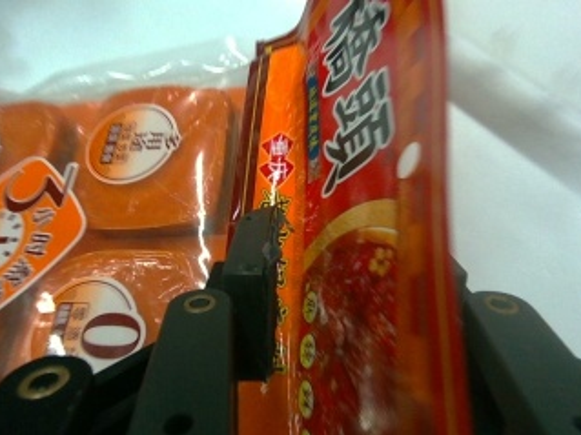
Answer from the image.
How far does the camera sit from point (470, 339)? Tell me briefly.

6.6 centimeters.

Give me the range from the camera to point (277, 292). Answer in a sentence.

It's about 12.0 centimeters away.

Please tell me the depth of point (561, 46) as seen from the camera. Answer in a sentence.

It's about 14.8 centimeters away.

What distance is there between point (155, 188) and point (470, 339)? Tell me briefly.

~10.8 centimeters

